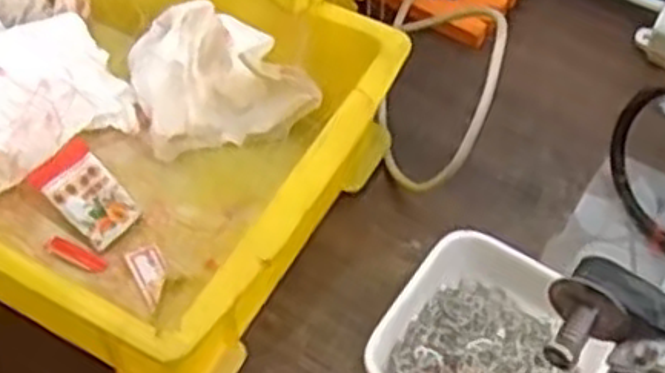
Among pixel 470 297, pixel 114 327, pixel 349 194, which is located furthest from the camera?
pixel 349 194

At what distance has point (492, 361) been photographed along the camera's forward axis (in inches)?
15.37

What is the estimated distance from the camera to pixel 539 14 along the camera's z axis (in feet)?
1.712

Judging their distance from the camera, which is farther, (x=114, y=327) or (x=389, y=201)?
(x=389, y=201)

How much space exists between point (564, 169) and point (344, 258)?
0.116 meters

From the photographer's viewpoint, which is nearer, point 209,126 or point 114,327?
point 114,327

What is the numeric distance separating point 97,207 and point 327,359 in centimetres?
12.5

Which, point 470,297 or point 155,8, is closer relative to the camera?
point 470,297

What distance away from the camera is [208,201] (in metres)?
0.457

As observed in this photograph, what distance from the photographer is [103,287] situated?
421 millimetres

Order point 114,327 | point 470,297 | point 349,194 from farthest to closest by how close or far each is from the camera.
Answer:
point 349,194, point 470,297, point 114,327

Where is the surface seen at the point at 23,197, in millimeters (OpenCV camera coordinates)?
(-142, 5, 445)

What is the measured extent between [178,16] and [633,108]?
0.216 metres

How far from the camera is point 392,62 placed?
412mm

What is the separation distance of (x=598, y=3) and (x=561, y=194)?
132mm

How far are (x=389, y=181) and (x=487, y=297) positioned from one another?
3.13 inches

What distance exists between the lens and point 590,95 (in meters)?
0.492

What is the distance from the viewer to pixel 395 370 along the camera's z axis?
0.390 meters

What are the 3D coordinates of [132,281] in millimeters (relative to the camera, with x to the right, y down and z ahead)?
(-87, 41, 424)

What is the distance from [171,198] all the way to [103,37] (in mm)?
118

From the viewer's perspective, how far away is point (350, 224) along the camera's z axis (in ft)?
1.480

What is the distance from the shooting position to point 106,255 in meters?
0.433

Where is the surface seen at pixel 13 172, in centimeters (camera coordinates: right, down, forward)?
(-14.7, -0.7, 44.4)
